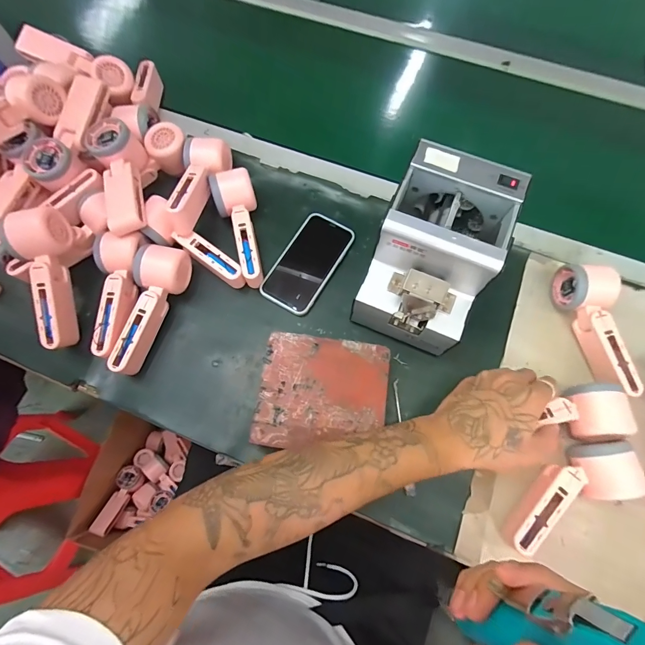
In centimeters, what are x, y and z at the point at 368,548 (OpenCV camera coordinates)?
(7.3, 35.7, 56.8)

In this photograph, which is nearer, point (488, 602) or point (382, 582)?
point (488, 602)

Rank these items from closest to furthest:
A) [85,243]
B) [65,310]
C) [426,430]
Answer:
[426,430]
[65,310]
[85,243]

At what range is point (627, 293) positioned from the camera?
18.93 inches

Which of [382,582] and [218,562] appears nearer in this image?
[218,562]

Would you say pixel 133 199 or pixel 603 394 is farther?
pixel 133 199

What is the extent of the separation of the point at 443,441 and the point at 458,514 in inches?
5.32

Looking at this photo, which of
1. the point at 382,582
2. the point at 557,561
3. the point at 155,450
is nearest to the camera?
the point at 557,561

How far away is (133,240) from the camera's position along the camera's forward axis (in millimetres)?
452

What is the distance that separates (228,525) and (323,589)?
0.285m

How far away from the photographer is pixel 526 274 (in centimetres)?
49.6

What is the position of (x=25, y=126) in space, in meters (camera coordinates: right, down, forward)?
(-0.380, -0.251, 0.460)

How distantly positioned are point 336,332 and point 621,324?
373mm

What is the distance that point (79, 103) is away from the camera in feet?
1.578

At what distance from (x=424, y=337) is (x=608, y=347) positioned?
219mm

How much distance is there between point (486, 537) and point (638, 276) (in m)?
0.409

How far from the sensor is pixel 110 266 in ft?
1.499

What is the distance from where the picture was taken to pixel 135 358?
43.6 centimetres

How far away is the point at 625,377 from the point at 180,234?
564 millimetres

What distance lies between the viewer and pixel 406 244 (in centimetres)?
36.9

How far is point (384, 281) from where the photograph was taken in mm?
409

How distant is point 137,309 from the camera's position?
437mm

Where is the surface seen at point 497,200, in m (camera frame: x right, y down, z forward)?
(0.187, -0.130, 0.385)
